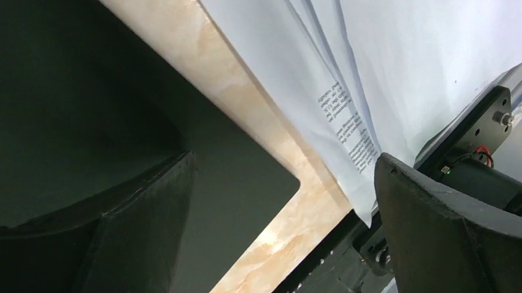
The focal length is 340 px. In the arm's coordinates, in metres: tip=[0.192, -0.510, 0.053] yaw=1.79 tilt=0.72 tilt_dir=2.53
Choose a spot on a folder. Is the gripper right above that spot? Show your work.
Folder: pixel (445, 8)
Going straight down, the gripper lands at: (247, 133)
Offset right in the image ~ 0.149 m
Offset up in the image ~ 0.055 m
Image right, in the arm's axes = (cos(yaw), sin(yaw)) = (cos(1.79), sin(1.79)) = (-0.217, 0.976)
Image up, in the arm's axes = (-sin(yaw), cos(yaw)) = (-0.976, -0.217)
Move = offset right * image right + offset up * image up = 0.149 * (-0.217, 0.976) + 0.055 * (-0.976, -0.217) = (-0.086, 0.133) m
Target = tip + move = (0.192, -0.510) + (-0.086, 0.133) = (0.106, -0.377) m
Length of the move = sqrt((-0.086)**2 + 0.133**2) = 0.158 m
Lined up (within 0.02 m)? 0.158 >= 0.02, so no
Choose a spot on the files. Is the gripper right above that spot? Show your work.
Files: pixel (414, 24)
Going straight down, the gripper lands at: (247, 133)
Offset right in the image ~ 0.119 m
Offset up in the image ~ 0.046 m
Image right, in the arm's axes = (cos(yaw), sin(yaw)) = (cos(1.79), sin(1.79)) = (-0.217, 0.976)
Image up, in the arm's axes = (-sin(yaw), cos(yaw)) = (-0.976, -0.217)
Move = offset right * image right + offset up * image up = 0.119 * (-0.217, 0.976) + 0.046 * (-0.976, -0.217) = (-0.071, 0.106) m
Target = tip + move = (0.192, -0.510) + (-0.071, 0.106) = (0.121, -0.404) m
Length of the move = sqrt((-0.071)**2 + 0.106**2) = 0.128 m
Lined up (within 0.02 m)? 0.128 >= 0.02, so no
